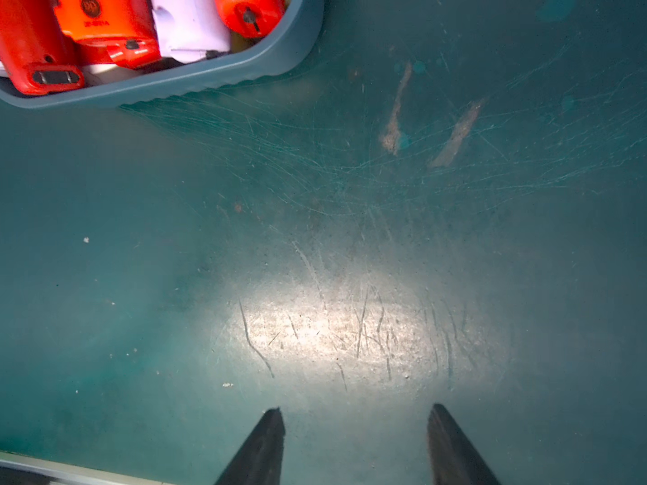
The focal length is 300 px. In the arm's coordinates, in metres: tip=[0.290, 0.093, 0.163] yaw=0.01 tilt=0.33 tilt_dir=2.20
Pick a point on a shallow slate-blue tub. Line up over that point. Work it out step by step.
Shallow slate-blue tub: at (275, 55)
Going straight down, the gripper lands at: (390, 289)
Gap right in the image ≈ -0.068 m
Gap up in the image ≈ 0.144 m
Image right, in the arm's axes = (cos(yaw), sin(yaw)) = (cos(0.01), sin(0.01)) = (1.000, 0.010)
Image up, in the arm's axes = (-sin(yaw), cos(yaw)) = (-0.010, 1.000)
Move = gap right × image right + gap up × image up = -0.068 × (1.000, 0.010) + 0.144 × (-0.010, 1.000) = (-0.069, 0.143) m
New position = tip + move = (0.290, 0.093) + (-0.069, 0.143) = (0.221, 0.236) m
Length of the move = √((-0.069)² + 0.143²) = 0.159 m
Lined up to begin with (within 0.02 m)? 0.159 ≥ 0.02, so no
